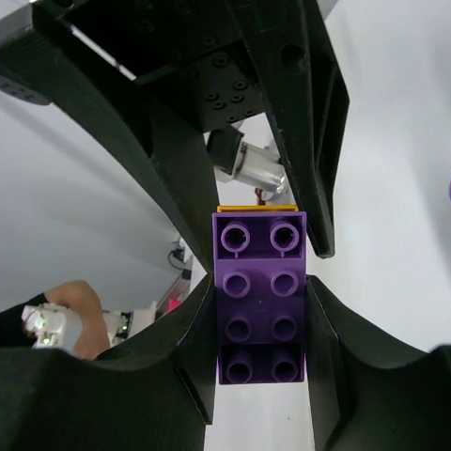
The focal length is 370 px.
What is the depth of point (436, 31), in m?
0.39
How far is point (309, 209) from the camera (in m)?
0.14
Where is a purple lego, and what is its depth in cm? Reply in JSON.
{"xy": [258, 246], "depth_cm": 12.7}
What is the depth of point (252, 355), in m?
0.13
